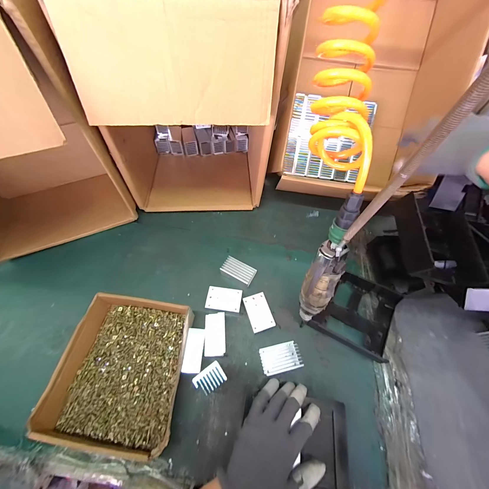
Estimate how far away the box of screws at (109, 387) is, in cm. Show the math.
Edge pixels: (124, 295), (93, 452)
Real size ~ 26.4 cm
Size in the image = sqrt((124 - 93)**2 + (452 - 295)**2) = 160 px
Focal length ~ 230 px
Distance = focal length * real size / size in the image = 230 * 26.4 / 160 = 38.0 cm
